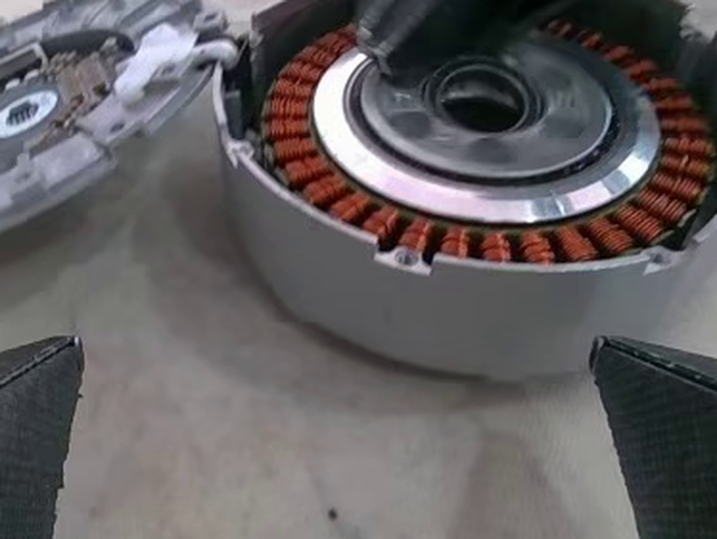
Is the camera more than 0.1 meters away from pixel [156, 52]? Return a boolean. true
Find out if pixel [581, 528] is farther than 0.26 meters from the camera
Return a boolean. false
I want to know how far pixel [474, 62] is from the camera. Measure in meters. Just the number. 0.137
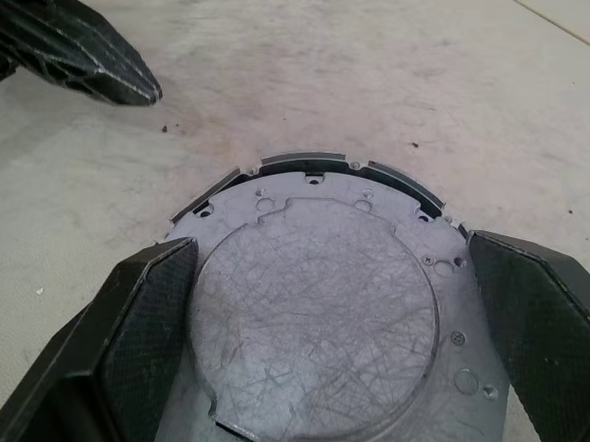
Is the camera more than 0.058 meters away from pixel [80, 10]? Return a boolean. true
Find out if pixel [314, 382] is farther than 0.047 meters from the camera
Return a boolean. true
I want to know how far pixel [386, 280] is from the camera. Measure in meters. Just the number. 0.090
